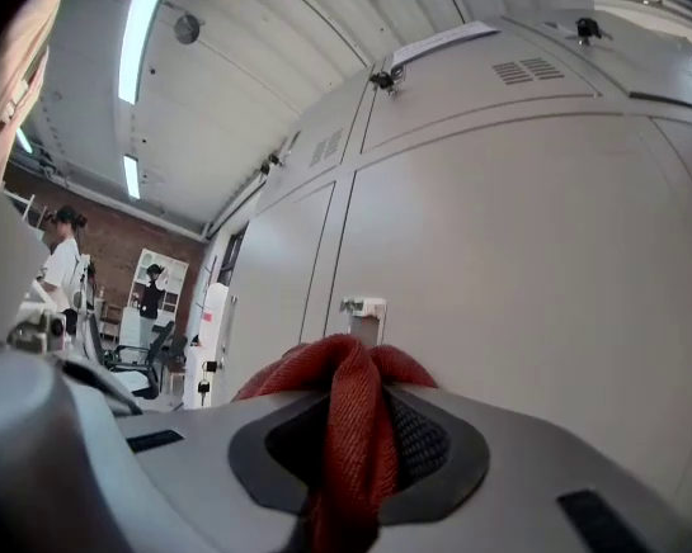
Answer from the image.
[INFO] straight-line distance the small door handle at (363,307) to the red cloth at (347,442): 3.5 in
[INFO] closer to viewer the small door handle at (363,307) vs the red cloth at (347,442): the red cloth
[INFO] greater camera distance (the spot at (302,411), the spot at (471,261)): the spot at (471,261)
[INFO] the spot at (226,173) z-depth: 90.2 in
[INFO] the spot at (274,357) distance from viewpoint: 7.7 in
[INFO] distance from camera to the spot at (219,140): 68.4 in
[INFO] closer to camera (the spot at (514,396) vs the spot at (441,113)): the spot at (514,396)
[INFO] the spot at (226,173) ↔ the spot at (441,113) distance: 119.6 in
